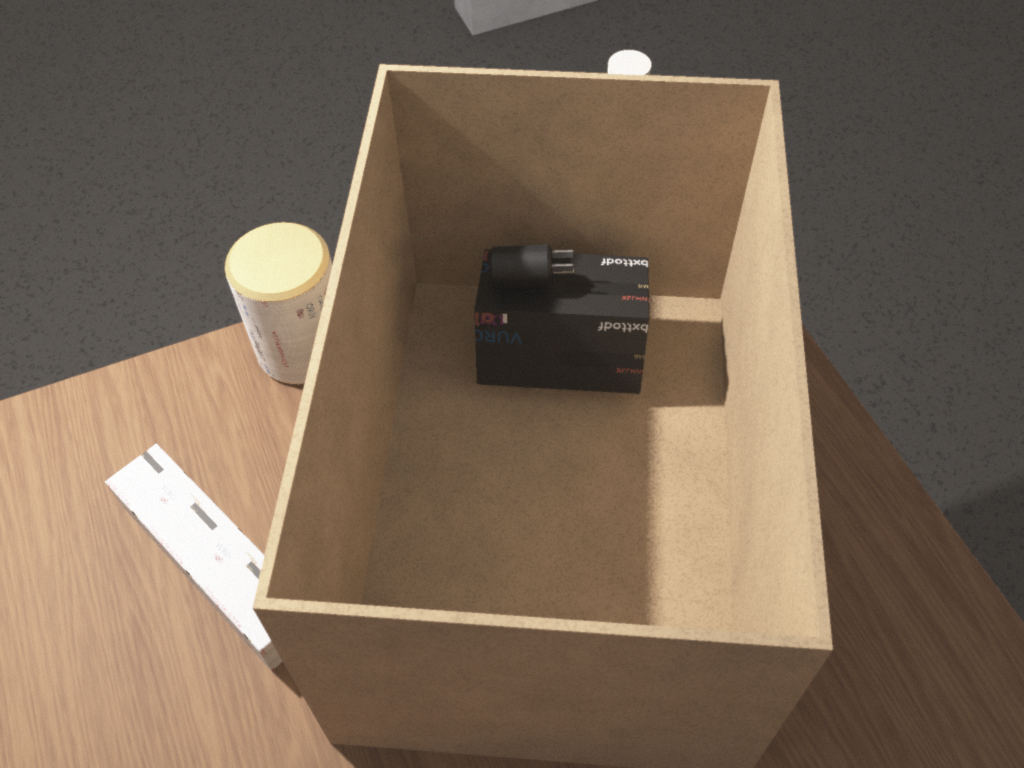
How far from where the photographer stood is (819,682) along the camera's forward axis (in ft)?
2.198

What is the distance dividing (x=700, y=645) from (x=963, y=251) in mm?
1537

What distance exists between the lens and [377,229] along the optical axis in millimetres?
683

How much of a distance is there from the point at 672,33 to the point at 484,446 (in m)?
1.607

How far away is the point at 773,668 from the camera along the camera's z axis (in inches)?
18.94

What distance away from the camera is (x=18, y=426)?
0.791 m

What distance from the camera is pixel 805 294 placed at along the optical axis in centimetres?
174.3

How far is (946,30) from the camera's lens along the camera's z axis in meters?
2.129

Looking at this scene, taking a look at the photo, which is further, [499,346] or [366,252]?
[499,346]

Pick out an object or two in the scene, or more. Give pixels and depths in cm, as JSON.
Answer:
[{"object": "charger", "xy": [526, 266], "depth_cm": 72.4}, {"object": "can", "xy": [280, 294], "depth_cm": 72.0}]

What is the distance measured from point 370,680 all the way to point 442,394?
11.59 inches

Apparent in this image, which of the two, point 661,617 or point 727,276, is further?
point 727,276

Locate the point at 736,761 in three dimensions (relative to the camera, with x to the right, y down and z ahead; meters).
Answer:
(0.132, 0.223, 0.612)

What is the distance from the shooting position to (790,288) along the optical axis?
0.572 m

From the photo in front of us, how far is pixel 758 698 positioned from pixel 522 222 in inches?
16.06

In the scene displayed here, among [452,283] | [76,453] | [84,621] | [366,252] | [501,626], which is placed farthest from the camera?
[452,283]

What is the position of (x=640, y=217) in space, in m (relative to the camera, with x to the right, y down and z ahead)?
(0.096, -0.124, 0.776)

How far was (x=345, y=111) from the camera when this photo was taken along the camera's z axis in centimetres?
202.0
